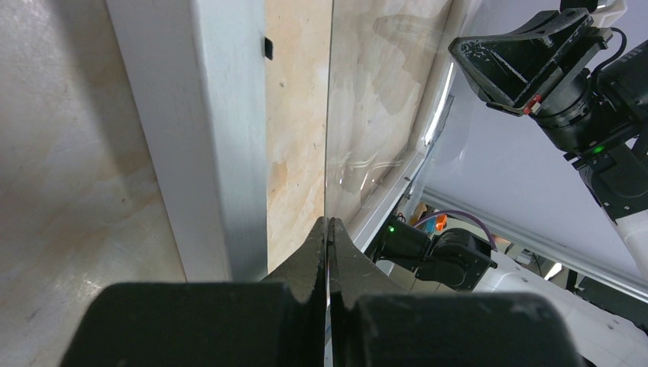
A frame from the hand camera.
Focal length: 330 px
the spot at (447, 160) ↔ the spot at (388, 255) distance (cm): 37.0
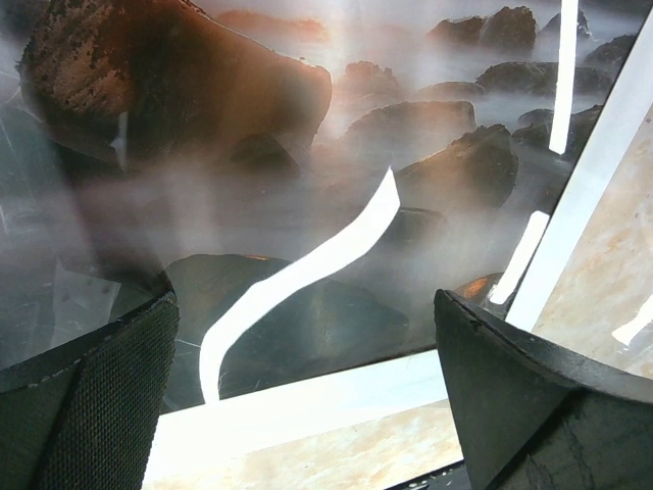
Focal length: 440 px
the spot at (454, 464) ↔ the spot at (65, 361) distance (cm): 34.6
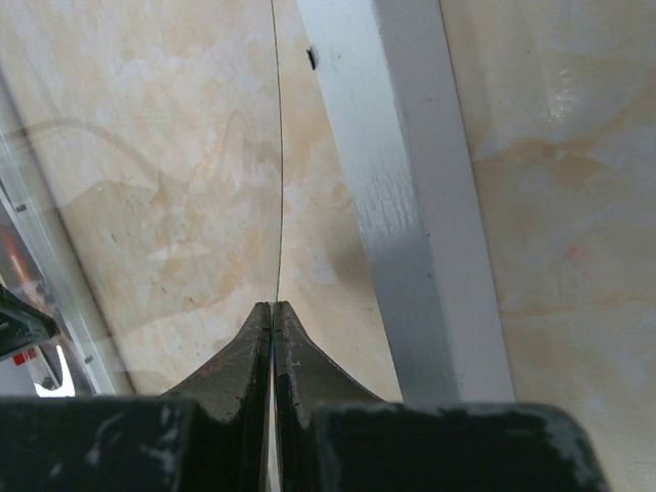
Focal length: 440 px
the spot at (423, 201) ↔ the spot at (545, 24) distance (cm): 4.2
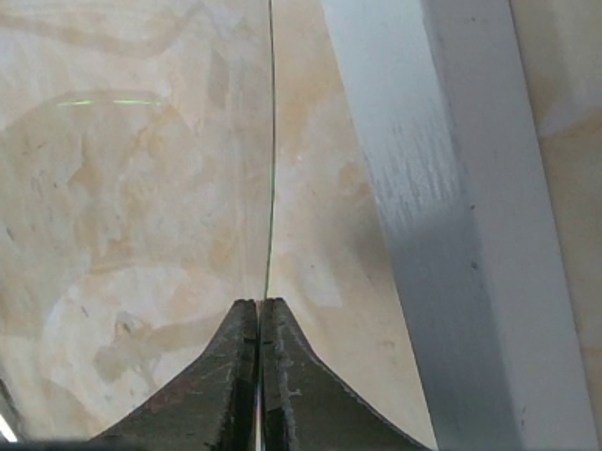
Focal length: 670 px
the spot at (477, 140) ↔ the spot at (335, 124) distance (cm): 4.0
